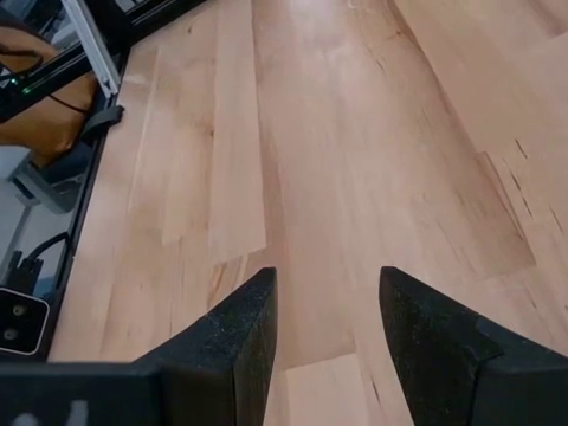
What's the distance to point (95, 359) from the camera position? approx. 10.6 inches
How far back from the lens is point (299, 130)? approx. 11.7 inches
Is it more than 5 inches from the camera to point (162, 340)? yes
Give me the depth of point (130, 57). approx. 20.7 inches
